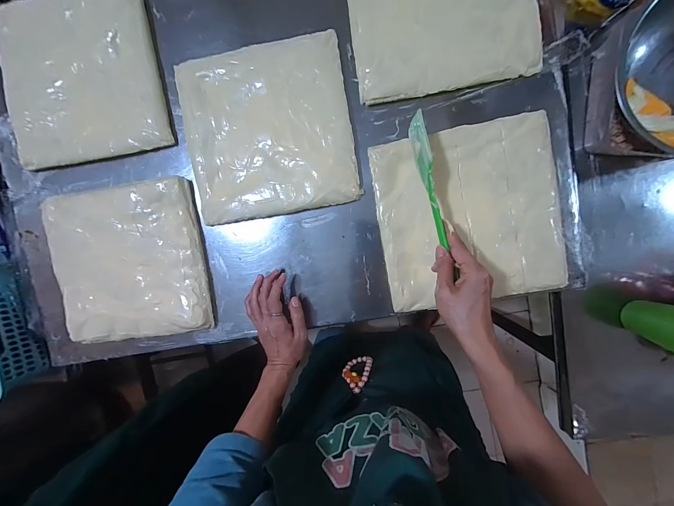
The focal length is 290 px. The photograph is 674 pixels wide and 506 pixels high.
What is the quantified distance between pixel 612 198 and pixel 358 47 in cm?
48.7

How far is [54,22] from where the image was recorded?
438 millimetres

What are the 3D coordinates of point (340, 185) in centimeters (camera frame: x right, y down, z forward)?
(0.6, -10.1, 44.0)

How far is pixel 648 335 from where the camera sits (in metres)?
0.47

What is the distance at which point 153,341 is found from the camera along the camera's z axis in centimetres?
50.7

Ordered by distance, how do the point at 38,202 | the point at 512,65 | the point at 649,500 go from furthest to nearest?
the point at 649,500 → the point at 38,202 → the point at 512,65

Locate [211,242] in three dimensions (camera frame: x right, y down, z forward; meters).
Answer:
(-0.204, -0.018, 0.479)

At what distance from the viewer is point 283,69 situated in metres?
0.43

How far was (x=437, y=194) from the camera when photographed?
433 mm

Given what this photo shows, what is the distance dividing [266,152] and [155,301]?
298 mm

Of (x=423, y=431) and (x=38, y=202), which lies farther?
(x=38, y=202)

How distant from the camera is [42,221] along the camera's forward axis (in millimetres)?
471

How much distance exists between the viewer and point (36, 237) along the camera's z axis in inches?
19.08

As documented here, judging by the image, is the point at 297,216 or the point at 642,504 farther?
the point at 642,504

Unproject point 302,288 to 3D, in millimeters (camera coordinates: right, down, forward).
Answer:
(-56, 57, 477)

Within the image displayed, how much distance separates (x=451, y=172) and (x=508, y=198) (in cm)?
8.9

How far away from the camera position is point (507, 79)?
41.8 cm

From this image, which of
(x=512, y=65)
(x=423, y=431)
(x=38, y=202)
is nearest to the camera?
(x=423, y=431)

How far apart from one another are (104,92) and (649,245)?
3.028 ft

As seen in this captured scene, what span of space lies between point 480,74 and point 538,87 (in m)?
0.09

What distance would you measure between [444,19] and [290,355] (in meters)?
0.53

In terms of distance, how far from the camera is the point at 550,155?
407 mm

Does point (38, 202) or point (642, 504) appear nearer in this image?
point (38, 202)
